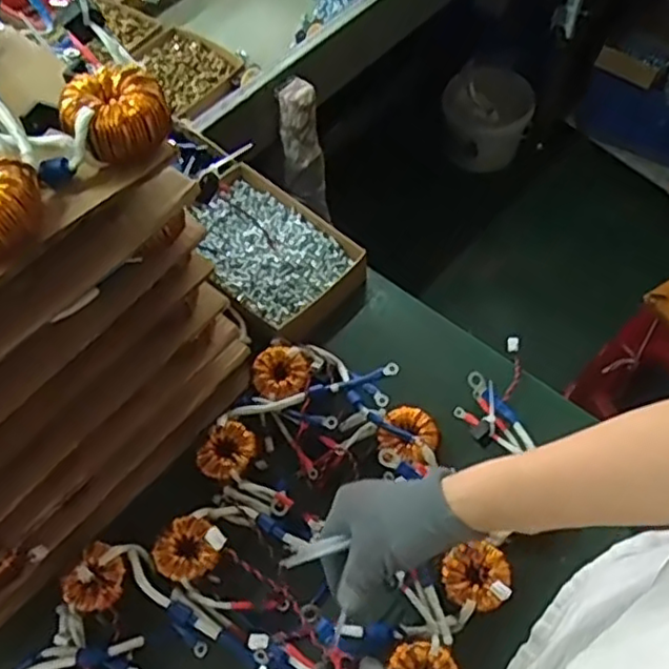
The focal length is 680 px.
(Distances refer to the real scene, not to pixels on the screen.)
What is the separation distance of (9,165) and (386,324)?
1.505 feet

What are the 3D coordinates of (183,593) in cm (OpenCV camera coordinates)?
(-13.0, 22.3, 58.4)

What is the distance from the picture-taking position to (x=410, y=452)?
629 mm

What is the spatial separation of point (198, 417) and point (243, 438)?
5.7 cm

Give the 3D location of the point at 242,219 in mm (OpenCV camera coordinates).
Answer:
(-104, -130, 771)

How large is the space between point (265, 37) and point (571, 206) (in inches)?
33.81

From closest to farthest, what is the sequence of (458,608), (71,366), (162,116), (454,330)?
1. (162,116)
2. (71,366)
3. (458,608)
4. (454,330)

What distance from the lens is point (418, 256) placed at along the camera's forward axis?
190.8 centimetres

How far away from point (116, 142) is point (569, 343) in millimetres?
1552

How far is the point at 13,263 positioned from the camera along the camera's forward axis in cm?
39.0

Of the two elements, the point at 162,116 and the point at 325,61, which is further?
the point at 325,61

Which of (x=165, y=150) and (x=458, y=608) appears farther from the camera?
(x=458, y=608)

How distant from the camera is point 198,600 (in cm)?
58.4

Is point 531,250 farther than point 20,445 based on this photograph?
Yes

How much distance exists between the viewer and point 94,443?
1.853ft

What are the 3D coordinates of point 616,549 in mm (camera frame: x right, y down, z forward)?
(223, 170, 537)

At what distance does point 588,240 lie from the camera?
1612mm

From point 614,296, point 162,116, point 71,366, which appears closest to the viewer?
point 162,116

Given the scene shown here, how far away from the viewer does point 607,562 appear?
0.529 m

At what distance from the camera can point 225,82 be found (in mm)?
993

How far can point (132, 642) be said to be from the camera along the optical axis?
573 mm

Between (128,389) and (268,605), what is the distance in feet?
0.716

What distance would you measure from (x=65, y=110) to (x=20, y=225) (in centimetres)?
8.4
